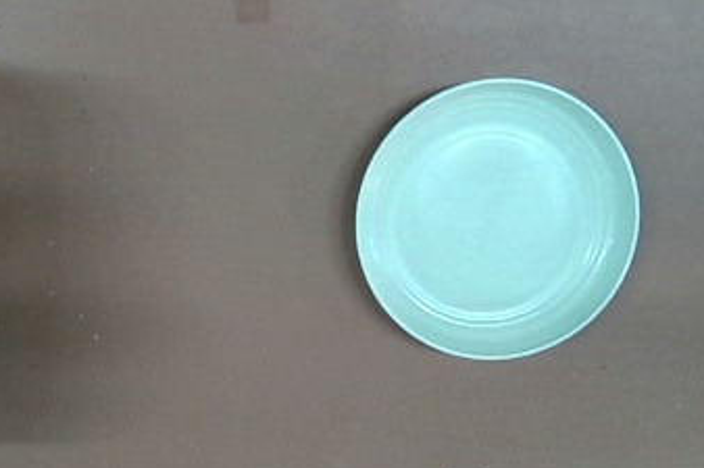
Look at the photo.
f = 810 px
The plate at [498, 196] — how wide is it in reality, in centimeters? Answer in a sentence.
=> The estimated width of the plate at [498, 196] is 19.9 cm.
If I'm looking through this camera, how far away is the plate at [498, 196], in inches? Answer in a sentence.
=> In camera coordinates, the plate at [498, 196] has a depth of 22.6 in.
